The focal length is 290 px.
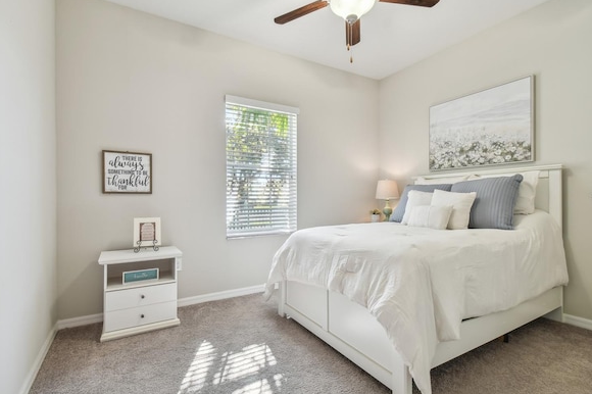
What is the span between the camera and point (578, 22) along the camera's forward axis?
2.29 metres

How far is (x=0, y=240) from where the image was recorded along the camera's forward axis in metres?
1.28

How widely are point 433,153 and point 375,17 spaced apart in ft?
5.30

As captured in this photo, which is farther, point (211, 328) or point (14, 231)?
point (211, 328)

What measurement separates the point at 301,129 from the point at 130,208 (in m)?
1.99

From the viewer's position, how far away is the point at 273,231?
327 cm

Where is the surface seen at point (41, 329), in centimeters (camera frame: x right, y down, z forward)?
(-162, 84, 187)

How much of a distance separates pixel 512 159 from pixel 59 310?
4089mm

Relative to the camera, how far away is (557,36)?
240cm

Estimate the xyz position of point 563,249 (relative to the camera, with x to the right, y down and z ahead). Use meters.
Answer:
(2.19, 0.43, 2.34)

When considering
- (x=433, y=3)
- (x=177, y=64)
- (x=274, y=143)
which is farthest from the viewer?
(x=274, y=143)

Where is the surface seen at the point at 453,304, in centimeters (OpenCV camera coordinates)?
(81, 55, 147)

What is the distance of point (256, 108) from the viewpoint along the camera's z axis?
3.15 m

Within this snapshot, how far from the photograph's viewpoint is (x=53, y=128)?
7.22ft

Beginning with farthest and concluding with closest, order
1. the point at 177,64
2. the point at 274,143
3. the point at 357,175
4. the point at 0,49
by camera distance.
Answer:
the point at 357,175, the point at 274,143, the point at 177,64, the point at 0,49

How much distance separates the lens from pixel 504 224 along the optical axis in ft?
7.24

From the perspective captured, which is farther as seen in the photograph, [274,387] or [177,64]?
[177,64]

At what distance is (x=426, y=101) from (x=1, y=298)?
3949 mm

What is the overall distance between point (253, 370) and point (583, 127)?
9.93 feet

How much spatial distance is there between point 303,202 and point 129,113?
6.47 ft

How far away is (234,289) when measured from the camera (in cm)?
301

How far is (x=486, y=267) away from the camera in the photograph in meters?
1.70
